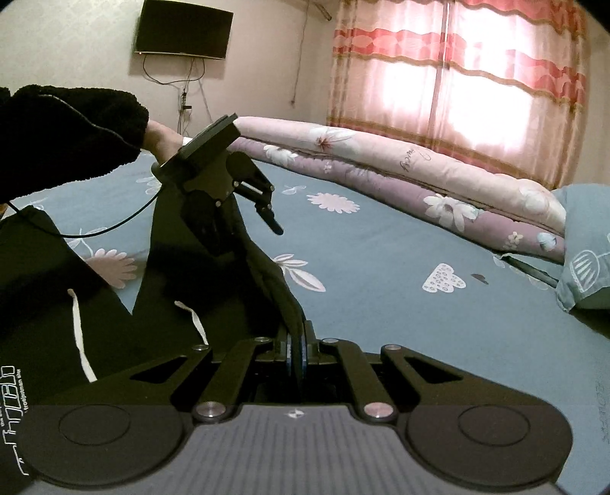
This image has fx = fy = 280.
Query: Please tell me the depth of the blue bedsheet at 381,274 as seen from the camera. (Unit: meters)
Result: 0.460 m
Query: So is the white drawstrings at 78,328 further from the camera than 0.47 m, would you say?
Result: No
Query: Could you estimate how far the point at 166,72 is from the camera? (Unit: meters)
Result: 1.536 m
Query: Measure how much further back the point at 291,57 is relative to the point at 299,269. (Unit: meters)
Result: 1.802 m
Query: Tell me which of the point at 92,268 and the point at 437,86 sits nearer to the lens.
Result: The point at 92,268
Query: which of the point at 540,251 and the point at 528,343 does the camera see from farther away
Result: The point at 540,251
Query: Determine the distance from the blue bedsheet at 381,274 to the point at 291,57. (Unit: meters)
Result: 2.706 m
